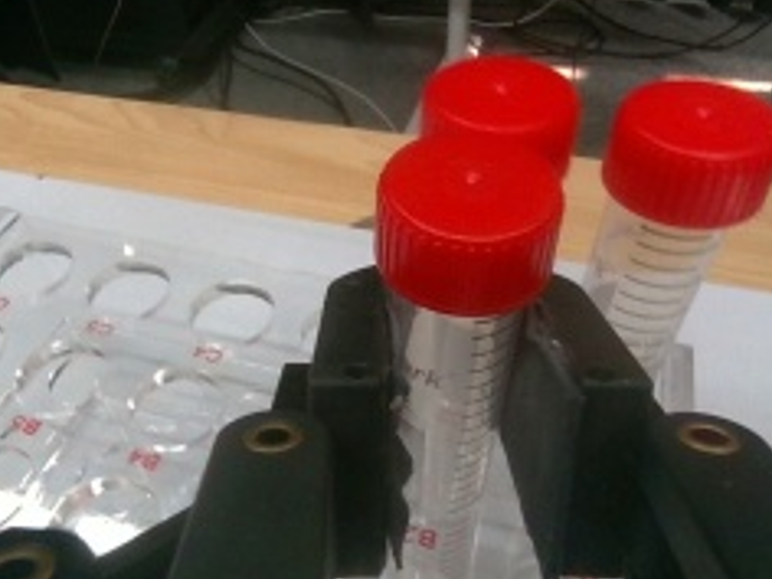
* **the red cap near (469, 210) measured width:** 17 millimeters
